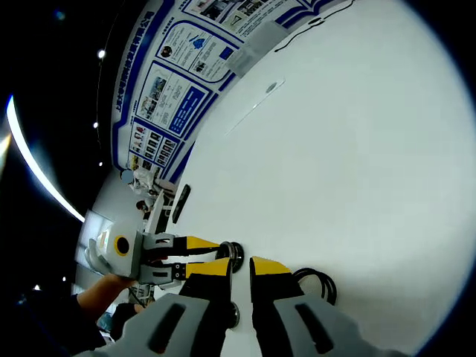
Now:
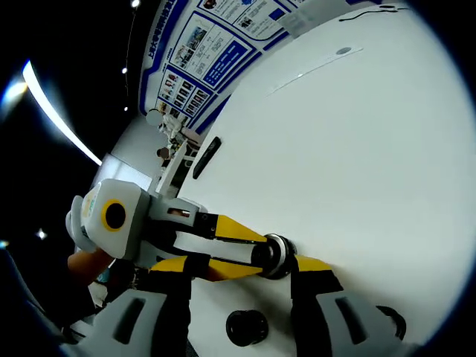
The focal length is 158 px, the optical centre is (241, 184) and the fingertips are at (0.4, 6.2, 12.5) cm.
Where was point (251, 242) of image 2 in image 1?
[211, 249]
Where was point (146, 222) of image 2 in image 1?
[142, 251]
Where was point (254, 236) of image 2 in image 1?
[211, 244]
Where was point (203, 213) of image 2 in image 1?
[177, 238]
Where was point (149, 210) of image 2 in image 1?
[143, 244]
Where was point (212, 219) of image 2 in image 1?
[183, 239]
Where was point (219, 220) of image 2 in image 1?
[188, 239]
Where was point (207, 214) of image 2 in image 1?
[180, 237]
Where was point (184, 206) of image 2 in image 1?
[165, 236]
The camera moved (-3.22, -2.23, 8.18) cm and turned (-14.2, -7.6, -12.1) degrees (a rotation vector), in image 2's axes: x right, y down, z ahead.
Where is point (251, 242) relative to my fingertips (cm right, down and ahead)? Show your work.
Match in image 1: (211, 249)
Lens distortion: too large to triangulate
Estimated depth ≈ 13.4 cm
Right of the camera ≈ 0.9 cm
Down from the camera ≈ 5.2 cm
Offset = (right, down, depth) − fingertips = (0.9, 5.2, 13.4) − (0.4, 6.2, 12.5) = (0.5, -1.0, 0.9) cm
Would the fingertips close on that exact spot? maybe
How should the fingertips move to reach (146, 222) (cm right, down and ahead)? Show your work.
Match in image 1: (142, 251)
Lens distortion: too large to triangulate
Estimated depth ≈ 14.3 cm
Right of the camera ≈ -10.1 cm
Down from the camera ≈ 4.0 cm
Offset = (right, down, depth) − fingertips = (-10.1, 4.0, 14.3) − (0.4, 6.2, 12.5) = (-10.5, -2.2, 1.8) cm
Would the fingertips close on that exact spot? no
